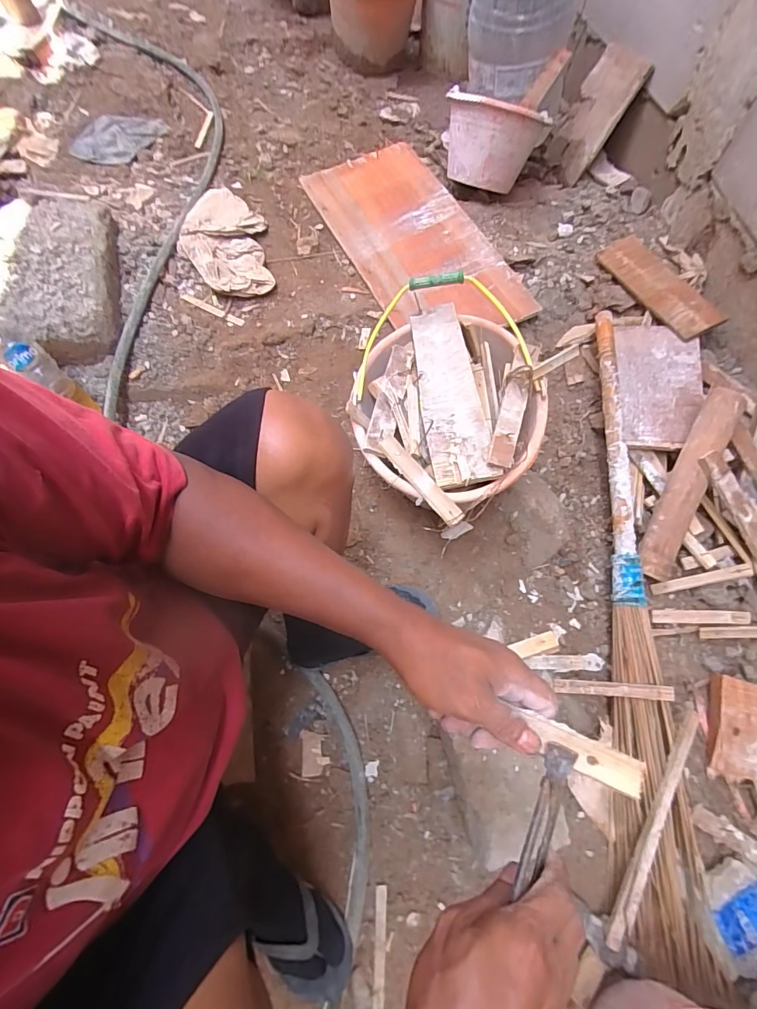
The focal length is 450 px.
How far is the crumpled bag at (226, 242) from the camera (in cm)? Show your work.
Edge pixels: (227, 188), (227, 296)
True span ≈ 26.0 cm
Apparent span = 296 - 188 = 108 px
Depth = focal length × true span / apparent span = 450 × 26.0 / 108 = 108.3 cm
